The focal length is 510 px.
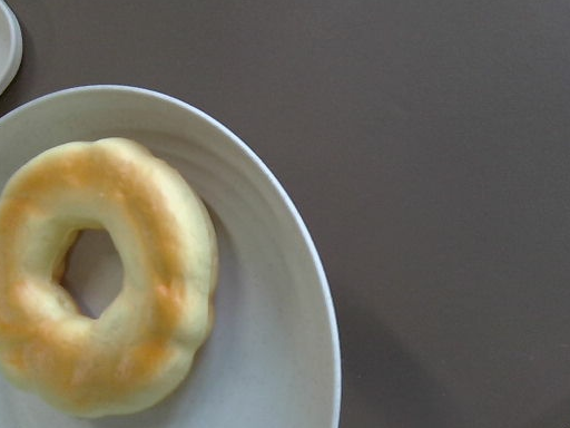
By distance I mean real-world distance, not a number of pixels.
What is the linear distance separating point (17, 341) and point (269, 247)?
4.20 inches

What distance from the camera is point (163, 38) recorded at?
0.32m

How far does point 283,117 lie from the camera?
0.950 feet

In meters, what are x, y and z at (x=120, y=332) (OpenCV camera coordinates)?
(-0.060, 0.043, 0.187)

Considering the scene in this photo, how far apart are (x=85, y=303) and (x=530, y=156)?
8.45 inches

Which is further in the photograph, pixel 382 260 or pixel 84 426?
pixel 382 260

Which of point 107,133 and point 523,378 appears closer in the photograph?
point 107,133

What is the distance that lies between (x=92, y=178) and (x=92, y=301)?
2.23 inches

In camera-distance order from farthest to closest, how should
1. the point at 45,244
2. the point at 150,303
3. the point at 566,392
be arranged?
the point at 566,392
the point at 45,244
the point at 150,303

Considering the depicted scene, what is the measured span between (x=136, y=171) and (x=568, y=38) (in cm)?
20.6

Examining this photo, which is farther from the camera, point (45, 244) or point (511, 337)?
point (511, 337)

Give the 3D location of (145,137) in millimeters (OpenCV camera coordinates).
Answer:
(-55, -30, 207)

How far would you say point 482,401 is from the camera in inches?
9.84

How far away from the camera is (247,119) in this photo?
297 millimetres

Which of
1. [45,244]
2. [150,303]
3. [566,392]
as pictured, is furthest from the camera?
[566,392]

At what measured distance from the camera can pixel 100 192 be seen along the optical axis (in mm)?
190

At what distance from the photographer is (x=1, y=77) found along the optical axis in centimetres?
34.6

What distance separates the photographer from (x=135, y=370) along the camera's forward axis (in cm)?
18.5

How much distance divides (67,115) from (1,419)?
138 mm

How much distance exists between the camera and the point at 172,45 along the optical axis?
0.32 metres

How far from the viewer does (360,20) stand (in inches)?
10.87

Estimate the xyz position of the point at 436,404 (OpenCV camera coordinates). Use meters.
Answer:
(0.077, 0.097, 0.257)

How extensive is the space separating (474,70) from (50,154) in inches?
7.78
